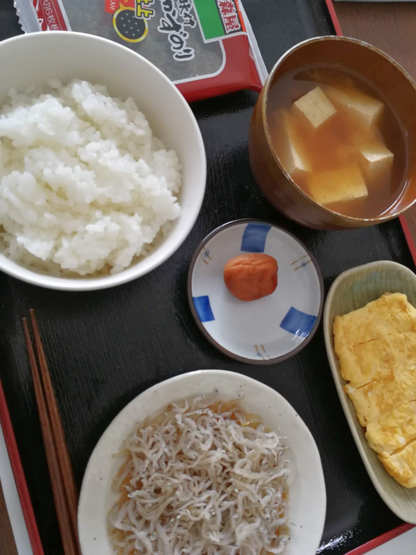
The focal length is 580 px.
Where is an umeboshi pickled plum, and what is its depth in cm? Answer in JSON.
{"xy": [251, 276], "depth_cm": 34.8}
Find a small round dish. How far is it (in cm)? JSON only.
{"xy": [263, 315], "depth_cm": 36.8}
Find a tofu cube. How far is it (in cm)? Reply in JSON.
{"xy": [291, 146], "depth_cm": 34.7}
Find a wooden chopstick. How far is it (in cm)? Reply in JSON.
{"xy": [57, 427], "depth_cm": 31.6}
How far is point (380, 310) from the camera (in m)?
0.376
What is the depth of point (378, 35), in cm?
41.6
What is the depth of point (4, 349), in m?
0.324
